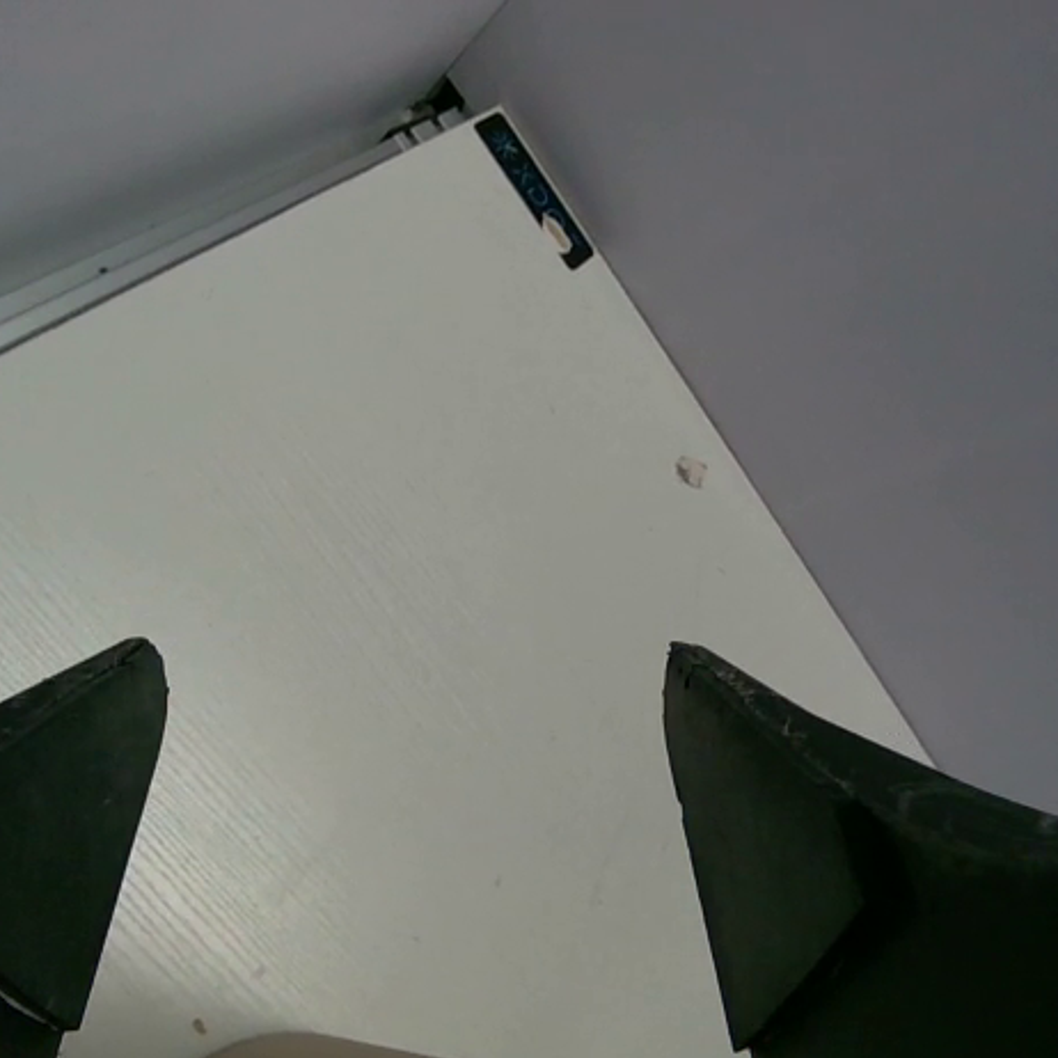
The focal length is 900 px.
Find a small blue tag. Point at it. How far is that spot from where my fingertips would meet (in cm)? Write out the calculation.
Where the fingertips would meet: pixel (410, 659), depth ≈ 14.9 cm
Small blue tag: pixel (534, 193), depth ≈ 58.3 cm
Ahead = object depth - fingertip depth = 58.3 - 14.9 = 43.4 cm
Right of the fingertips ≈ 6.5 cm
Down from the fingertips ≈ -25.4 cm
Distance = √(ahead² + right² + down²) = √(43.4² + 6.5² + (-25.4)²) = 50.7 cm
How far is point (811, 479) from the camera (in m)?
0.615
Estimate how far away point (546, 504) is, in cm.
51.9
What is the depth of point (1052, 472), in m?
0.523
